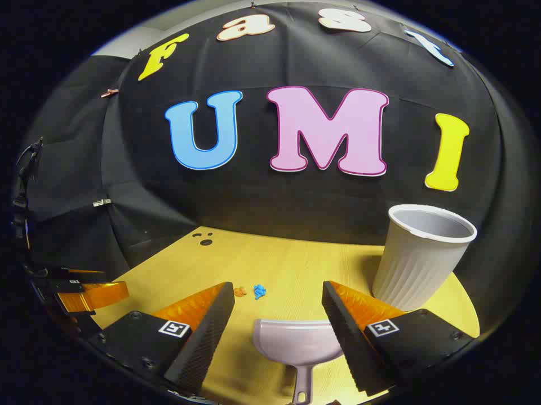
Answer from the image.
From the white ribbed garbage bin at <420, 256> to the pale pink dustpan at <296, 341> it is 30.2 cm.
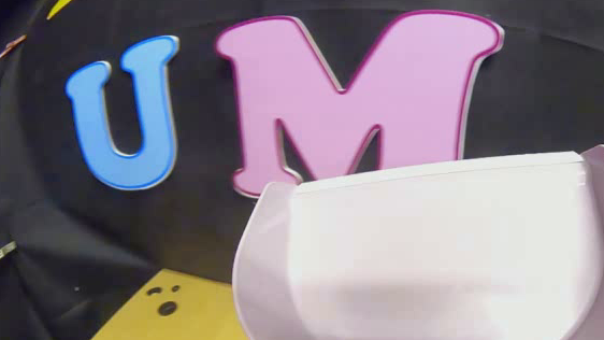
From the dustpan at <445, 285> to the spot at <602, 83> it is 25.2 cm.
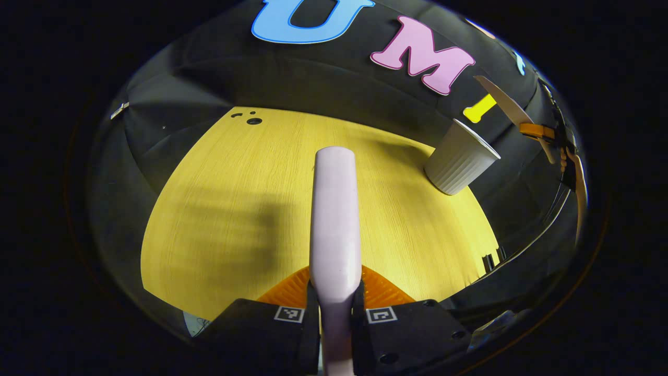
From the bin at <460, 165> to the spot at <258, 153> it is 57.0 cm.
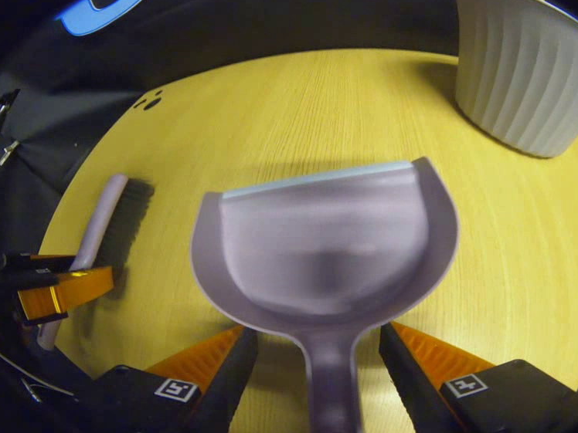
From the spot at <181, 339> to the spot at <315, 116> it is 32.0 cm.
